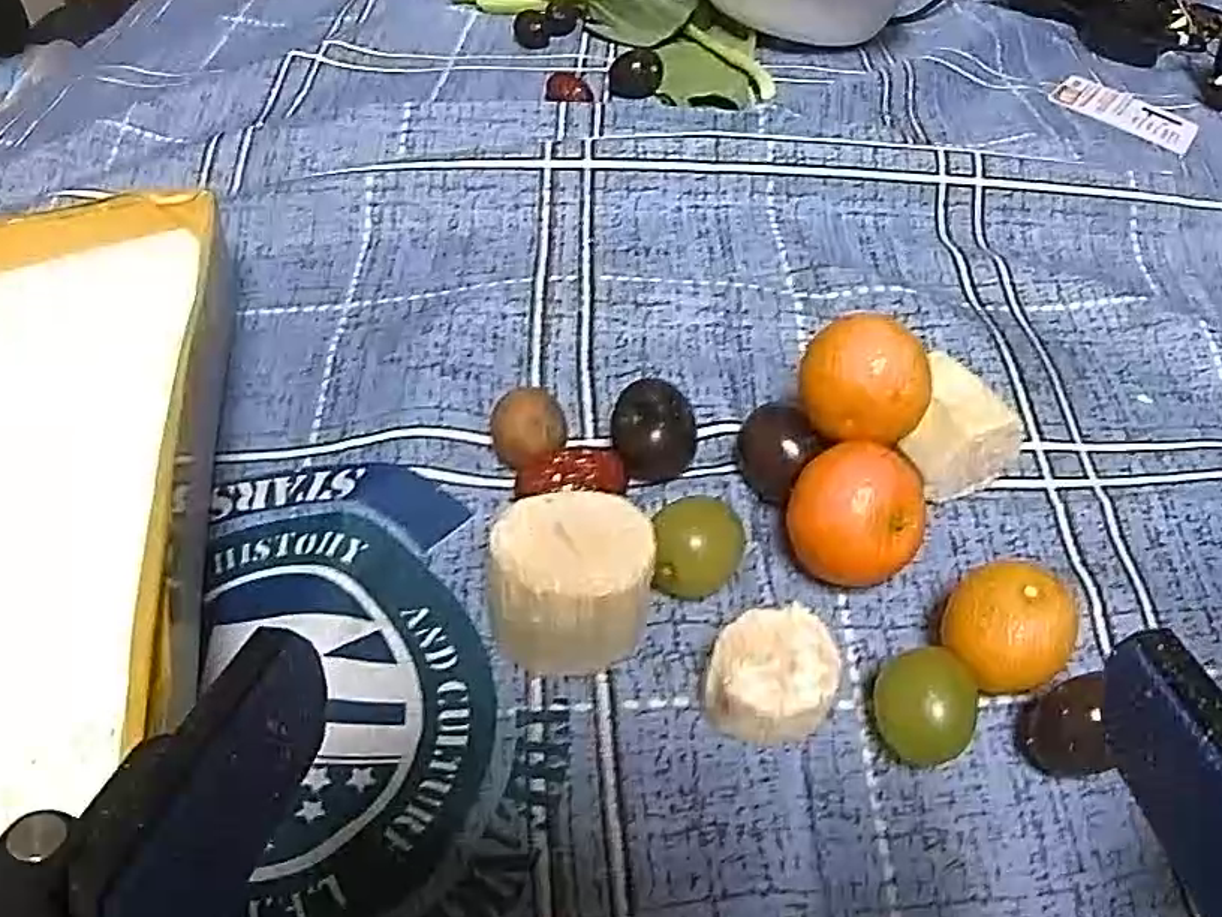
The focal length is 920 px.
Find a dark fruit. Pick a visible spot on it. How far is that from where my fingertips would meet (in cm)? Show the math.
Where the fingertips would meet: pixel (713, 605), depth ≈ 13.1 cm
Dark fruit: pixel (656, 433), depth ≈ 24.4 cm
Forward = object depth − fingertip depth = 24.4 − 13.1 = 11.3 cm
Right of the fingertips ≈ -1.5 cm
Down from the fingertips ≈ -1.7 cm
Total distance = √(forward² + right² + down²) = √(11.3² + (-1.5)² + (-1.7)²) = 11.5 cm
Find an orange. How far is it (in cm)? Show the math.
Position in the image: (855, 508)
Edge pixels: (855, 441), (855, 586)
Size in pixels = 586 − 441 = 145 px
Actual size ≈ 3.5 cm
Depth = focal length × actual size ÷ size in pixels = 920 × 3.5 ÷ 145 = 22.2 cm
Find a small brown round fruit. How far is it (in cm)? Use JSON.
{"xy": [532, 427], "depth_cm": 24.3}
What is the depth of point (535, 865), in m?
0.169
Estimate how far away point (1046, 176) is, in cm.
39.1
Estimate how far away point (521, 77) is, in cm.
44.5
